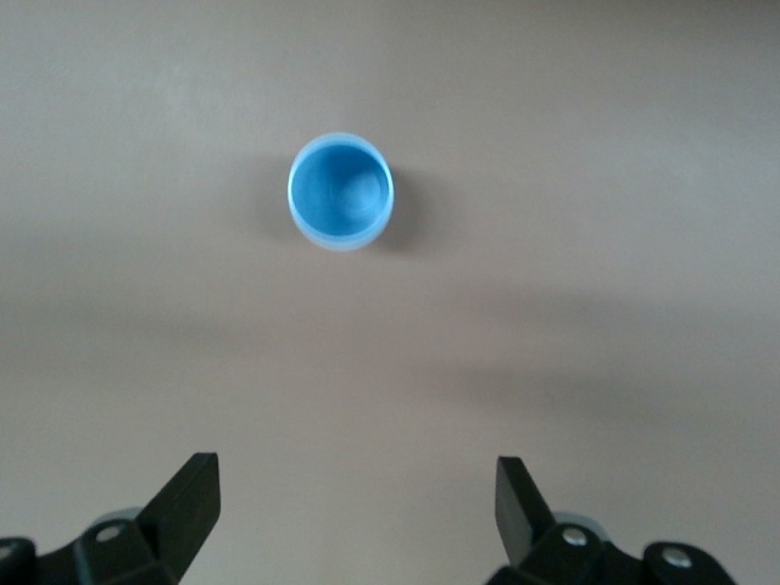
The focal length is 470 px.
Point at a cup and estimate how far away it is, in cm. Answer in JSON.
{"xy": [341, 191], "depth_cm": 43.9}
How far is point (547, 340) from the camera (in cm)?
46.5
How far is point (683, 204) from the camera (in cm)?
43.3
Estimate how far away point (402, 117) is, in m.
0.42
